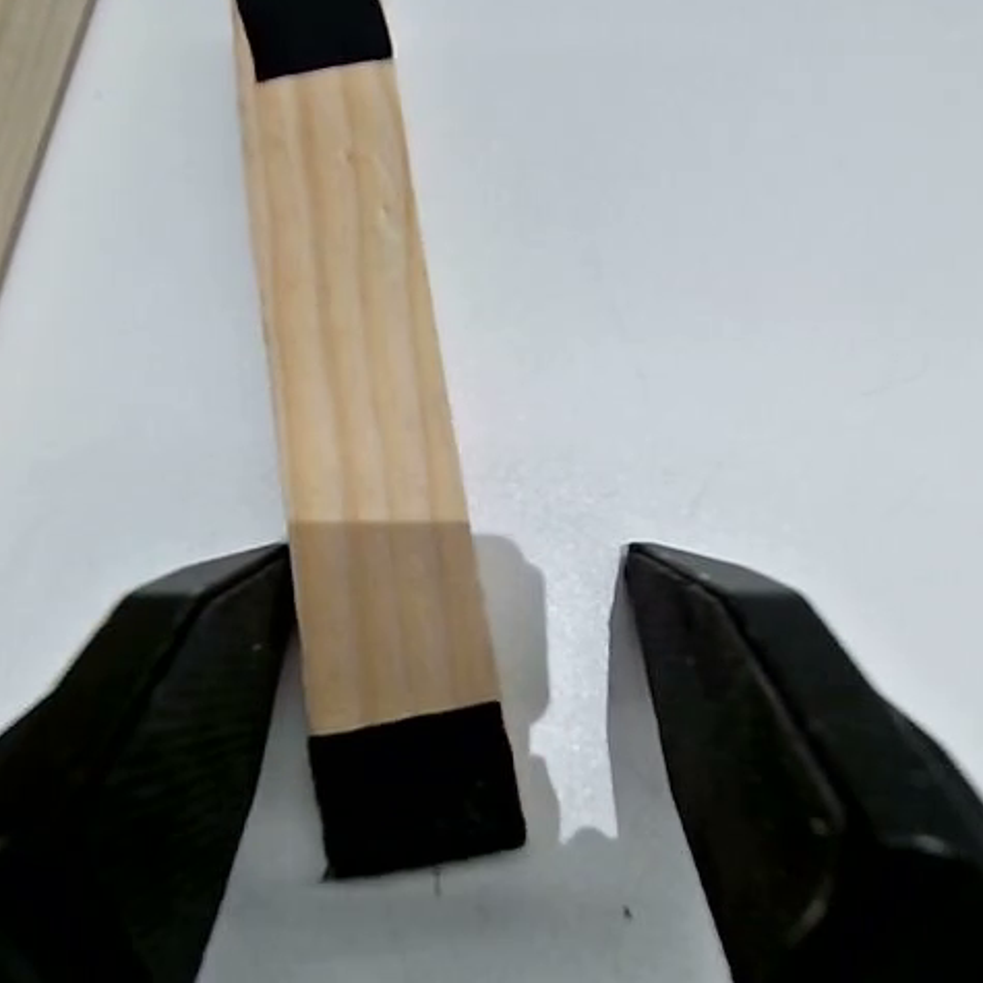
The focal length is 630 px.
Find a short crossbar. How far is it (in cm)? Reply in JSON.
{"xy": [350, 383], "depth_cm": 9.7}
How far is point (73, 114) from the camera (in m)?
0.126
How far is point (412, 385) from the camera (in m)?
0.097
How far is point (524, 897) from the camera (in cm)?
9.1
